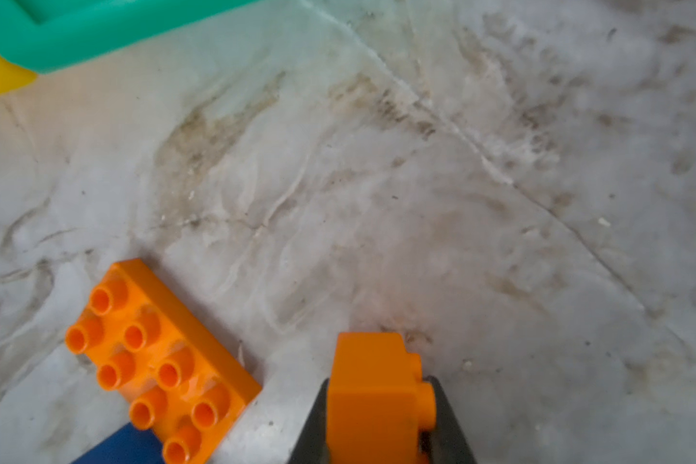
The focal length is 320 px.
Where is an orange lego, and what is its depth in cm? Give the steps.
Pixel: (157, 356)
Edge pixels: (90, 294), (223, 436)
Span in pixels = √((223 − 90)² + (436 − 294)²) = 195 px
Real span ≈ 6.1 cm
Depth = focal length × real span / span in pixels = 320 × 6.1 / 195 = 10.0 cm
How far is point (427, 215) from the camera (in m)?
0.097
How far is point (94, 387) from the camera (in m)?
0.123
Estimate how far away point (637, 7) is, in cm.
8.6
